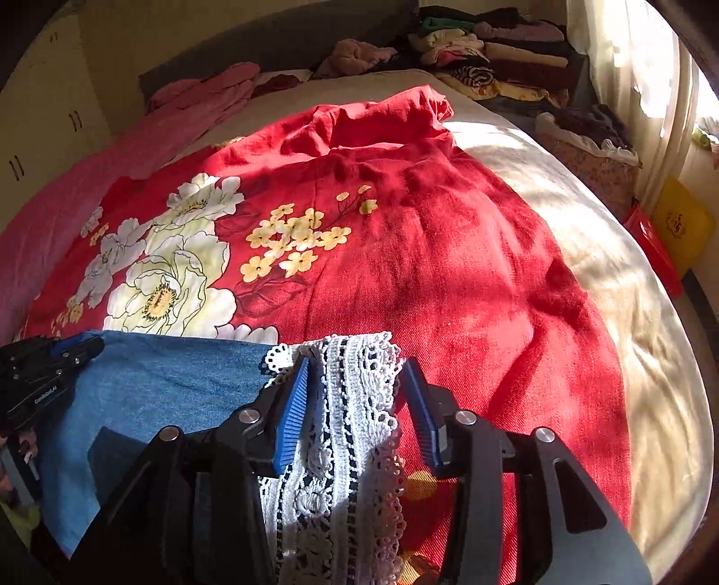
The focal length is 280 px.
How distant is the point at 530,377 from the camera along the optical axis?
0.110 metres

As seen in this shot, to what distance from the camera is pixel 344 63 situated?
1084mm

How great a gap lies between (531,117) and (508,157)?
121.5 cm

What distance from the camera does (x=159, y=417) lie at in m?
0.116

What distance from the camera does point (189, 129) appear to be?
0.695 meters

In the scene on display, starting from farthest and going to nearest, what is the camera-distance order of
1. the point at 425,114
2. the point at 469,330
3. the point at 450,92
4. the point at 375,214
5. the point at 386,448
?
the point at 450,92 → the point at 425,114 → the point at 375,214 → the point at 469,330 → the point at 386,448

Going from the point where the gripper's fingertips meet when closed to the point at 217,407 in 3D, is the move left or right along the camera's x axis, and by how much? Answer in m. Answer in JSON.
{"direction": "left", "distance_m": 0.070}

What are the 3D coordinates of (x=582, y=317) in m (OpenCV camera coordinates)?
(0.137, 0.013, 0.126)

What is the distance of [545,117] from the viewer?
850 mm

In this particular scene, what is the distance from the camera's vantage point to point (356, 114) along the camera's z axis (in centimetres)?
30.9

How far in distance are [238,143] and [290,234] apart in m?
0.219

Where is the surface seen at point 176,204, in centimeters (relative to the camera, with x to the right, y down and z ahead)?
(-24.5, -12.5, 30.3)

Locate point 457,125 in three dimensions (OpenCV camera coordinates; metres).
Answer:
(0.172, -0.291, 0.384)

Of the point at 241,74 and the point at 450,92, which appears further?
the point at 241,74

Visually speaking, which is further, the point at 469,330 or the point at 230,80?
the point at 230,80

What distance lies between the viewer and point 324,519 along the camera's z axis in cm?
7.5

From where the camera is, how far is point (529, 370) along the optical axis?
0.113 metres

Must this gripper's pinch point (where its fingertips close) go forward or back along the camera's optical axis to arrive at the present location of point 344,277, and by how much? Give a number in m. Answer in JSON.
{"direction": "forward", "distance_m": 0.043}

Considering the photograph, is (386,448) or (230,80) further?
(230,80)

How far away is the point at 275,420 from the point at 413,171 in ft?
0.769

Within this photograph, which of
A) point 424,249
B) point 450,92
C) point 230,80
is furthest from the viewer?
point 230,80

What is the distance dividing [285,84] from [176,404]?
1648mm

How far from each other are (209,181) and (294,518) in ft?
1.265

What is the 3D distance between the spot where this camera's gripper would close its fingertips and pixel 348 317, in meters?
0.032

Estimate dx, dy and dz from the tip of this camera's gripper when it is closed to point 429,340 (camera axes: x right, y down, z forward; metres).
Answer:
(0.034, -0.015, 0.001)

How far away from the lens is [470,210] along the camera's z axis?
17.8 cm

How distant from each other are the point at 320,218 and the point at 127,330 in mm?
205
